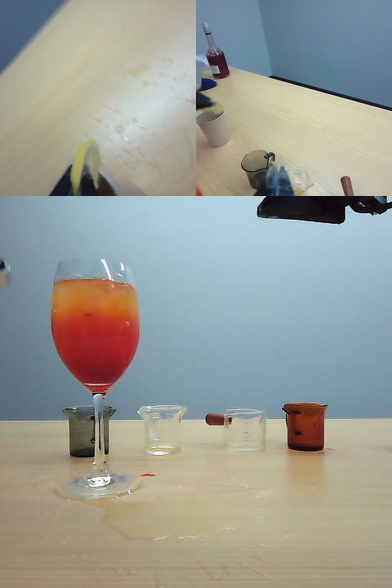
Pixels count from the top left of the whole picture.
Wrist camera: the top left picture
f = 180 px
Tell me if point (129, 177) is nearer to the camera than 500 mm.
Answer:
yes
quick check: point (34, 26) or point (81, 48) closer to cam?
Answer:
point (81, 48)
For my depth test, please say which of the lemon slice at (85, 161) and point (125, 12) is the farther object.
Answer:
point (125, 12)
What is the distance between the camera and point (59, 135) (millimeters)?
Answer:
308
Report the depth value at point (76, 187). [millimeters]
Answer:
83
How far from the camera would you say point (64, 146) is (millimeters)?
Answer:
296
